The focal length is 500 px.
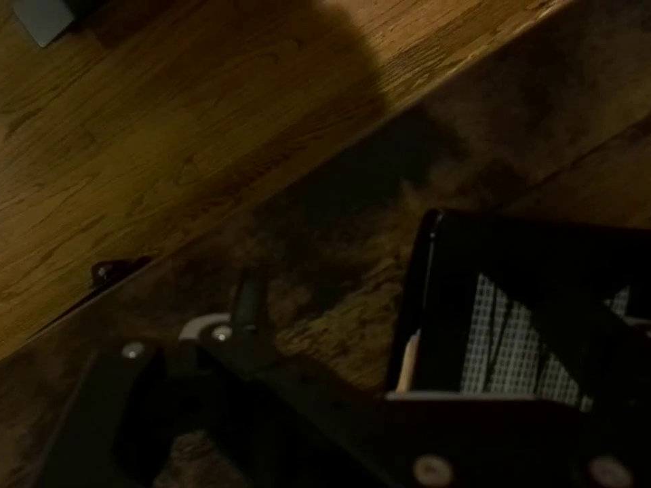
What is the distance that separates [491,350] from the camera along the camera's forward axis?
16.9cm

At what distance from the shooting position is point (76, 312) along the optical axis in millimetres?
191

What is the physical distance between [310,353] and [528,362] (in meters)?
0.080

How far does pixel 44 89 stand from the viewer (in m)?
0.897

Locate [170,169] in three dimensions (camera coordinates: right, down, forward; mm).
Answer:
(-294, -141, 934)

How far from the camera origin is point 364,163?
185mm

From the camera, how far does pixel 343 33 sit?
0.901 metres

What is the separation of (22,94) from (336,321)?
3.109 feet

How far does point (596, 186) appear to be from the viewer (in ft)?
0.626

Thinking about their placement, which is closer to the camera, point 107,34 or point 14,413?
point 14,413

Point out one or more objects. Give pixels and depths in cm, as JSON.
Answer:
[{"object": "wallet", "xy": [494, 339], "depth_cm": 16.8}, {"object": "wooden floor", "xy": [112, 149], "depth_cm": 92.3}]

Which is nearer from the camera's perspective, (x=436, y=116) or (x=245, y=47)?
(x=436, y=116)

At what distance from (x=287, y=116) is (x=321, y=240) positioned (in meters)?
0.774

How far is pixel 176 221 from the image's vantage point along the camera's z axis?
953 mm

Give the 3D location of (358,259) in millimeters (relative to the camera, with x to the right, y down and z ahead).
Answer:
(13, 6, 192)

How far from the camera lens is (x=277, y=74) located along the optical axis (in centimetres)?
90.9

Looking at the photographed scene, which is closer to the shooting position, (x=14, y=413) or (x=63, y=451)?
(x=63, y=451)

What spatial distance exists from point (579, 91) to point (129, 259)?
918mm
